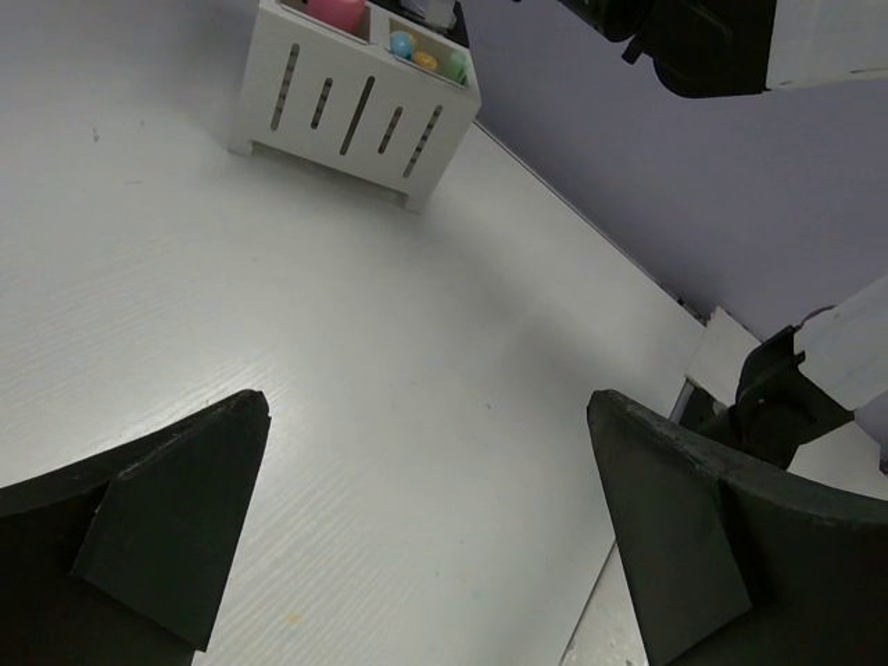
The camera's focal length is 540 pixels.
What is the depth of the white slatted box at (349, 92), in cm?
43.6
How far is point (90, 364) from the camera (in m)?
0.309
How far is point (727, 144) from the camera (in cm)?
64.3
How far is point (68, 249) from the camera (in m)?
0.346
